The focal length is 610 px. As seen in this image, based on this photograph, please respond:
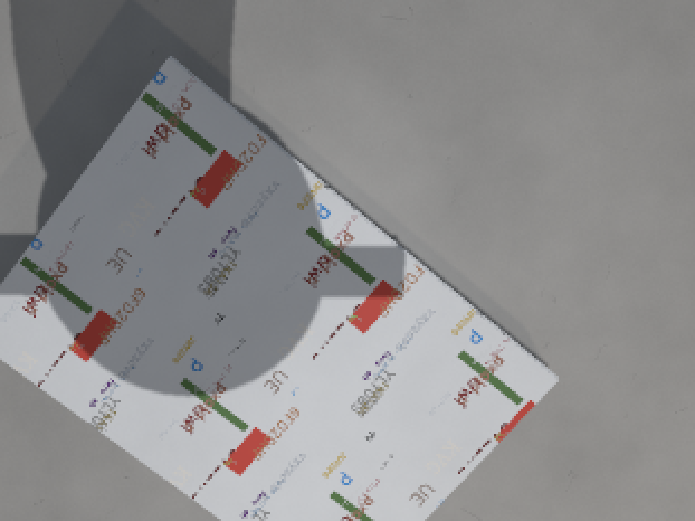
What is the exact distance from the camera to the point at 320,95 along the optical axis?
0.219m

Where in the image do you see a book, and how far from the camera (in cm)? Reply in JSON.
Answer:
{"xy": [258, 336], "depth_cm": 21.8}

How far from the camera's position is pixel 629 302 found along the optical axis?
0.817ft

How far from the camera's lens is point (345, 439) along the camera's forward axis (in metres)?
0.229

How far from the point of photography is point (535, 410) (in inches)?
9.87

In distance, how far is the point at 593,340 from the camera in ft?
0.818

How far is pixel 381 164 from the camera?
0.741ft
